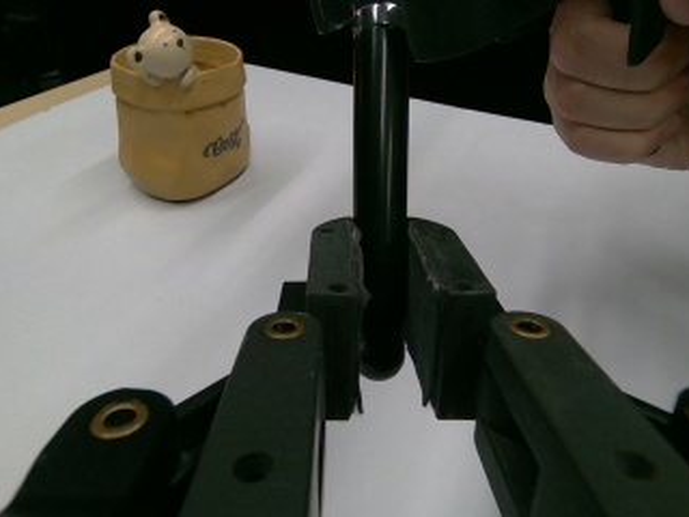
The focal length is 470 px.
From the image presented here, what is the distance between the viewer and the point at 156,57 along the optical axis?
233 mm

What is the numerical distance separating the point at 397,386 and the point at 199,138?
0.18 meters

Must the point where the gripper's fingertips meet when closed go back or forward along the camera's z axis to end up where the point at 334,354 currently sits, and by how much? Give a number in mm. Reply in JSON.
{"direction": "back", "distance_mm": 33}

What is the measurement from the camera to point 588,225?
0.975 feet

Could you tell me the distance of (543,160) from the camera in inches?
14.28

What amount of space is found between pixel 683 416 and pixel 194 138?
0.27m

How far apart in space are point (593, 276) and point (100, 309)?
0.854 ft

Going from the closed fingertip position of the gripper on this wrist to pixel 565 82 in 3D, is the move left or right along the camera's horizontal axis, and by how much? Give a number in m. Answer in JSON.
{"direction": "right", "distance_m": 0.073}

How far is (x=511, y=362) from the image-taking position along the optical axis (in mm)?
66

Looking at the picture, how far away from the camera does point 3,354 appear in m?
0.20

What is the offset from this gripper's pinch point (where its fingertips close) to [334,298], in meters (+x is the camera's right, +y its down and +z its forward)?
(-0.012, 0.004, -0.036)

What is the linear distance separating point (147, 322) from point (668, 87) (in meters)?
0.24

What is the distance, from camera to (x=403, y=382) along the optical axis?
0.20 meters

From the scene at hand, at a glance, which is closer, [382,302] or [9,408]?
[382,302]

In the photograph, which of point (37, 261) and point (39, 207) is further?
point (39, 207)

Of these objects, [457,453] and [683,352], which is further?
[683,352]

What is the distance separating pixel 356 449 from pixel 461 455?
4.0 cm

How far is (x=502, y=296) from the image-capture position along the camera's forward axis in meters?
0.24

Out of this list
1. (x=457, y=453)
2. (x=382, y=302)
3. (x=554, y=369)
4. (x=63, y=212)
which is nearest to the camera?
(x=554, y=369)

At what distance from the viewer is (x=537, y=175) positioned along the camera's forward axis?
34.3 centimetres

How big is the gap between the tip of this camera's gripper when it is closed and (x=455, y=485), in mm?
103

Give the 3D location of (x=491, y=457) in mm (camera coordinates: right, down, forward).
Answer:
(24, 32, 74)

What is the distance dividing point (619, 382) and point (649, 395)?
0.040ft

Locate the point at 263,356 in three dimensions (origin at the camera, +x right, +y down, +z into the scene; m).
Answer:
(-0.011, 0.014, 0.066)

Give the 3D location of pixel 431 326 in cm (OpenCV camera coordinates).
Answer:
(1.5, 1.2, 8.1)

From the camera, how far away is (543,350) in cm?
6.8

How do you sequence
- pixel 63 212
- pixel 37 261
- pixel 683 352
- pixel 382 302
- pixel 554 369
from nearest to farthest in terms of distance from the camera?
pixel 554 369
pixel 382 302
pixel 683 352
pixel 37 261
pixel 63 212
